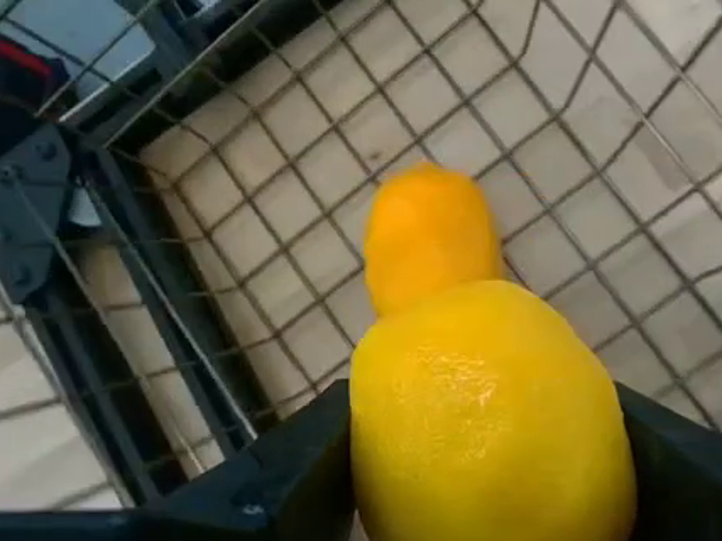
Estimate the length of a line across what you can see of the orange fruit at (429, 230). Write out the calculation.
Actual span ≈ 4.6 cm
Opposite edges: (362, 253), (489, 211)
Span in pixels = sqrt((489 - 362)^2 + (253 - 211)^2) = 134 px
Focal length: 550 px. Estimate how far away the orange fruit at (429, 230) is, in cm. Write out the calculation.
Depth = focal length * actual span / span in pixels = 550 * 4.6 / 134 = 18.9 cm
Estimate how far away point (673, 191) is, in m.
0.211
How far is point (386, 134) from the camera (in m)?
0.233
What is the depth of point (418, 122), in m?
0.231
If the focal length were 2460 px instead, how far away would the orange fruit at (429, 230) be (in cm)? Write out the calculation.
Depth = focal length * actual span / span in pixels = 2460 * 4.6 / 134 = 84.4 cm
